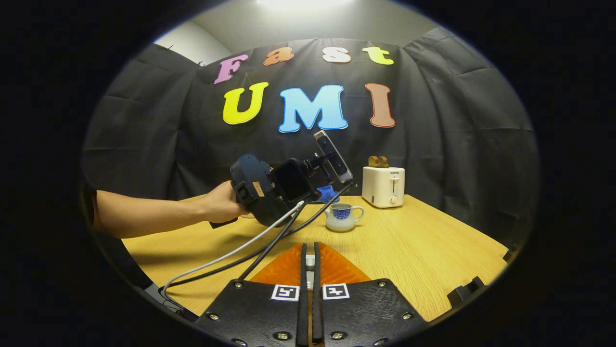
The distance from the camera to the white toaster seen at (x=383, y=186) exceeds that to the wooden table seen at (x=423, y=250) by 12 in.
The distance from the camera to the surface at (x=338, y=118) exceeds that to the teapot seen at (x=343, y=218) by 14 in.
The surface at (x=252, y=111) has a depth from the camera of 29 in.
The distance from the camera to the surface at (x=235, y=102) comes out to 30 in.
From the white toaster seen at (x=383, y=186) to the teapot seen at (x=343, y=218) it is 9 in.
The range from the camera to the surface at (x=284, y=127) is 30 in.
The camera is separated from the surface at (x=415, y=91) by 24 in.
